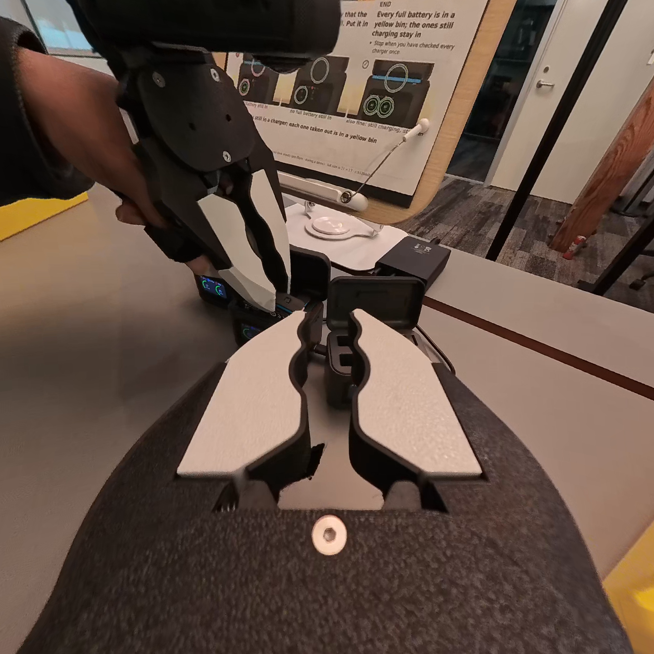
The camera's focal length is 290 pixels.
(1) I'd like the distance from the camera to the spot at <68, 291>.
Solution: 32.4 centimeters
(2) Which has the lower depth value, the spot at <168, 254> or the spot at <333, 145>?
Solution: The spot at <168, 254>
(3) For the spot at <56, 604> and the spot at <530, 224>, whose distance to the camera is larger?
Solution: The spot at <530, 224>
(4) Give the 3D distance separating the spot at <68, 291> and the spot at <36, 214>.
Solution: 21.7 centimeters
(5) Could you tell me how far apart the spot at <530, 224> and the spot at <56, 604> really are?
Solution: 320.5 centimeters
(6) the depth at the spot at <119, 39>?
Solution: 13.1 centimeters
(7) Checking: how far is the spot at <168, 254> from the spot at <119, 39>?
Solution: 9.6 centimeters
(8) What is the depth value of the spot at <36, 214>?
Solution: 43.1 centimeters
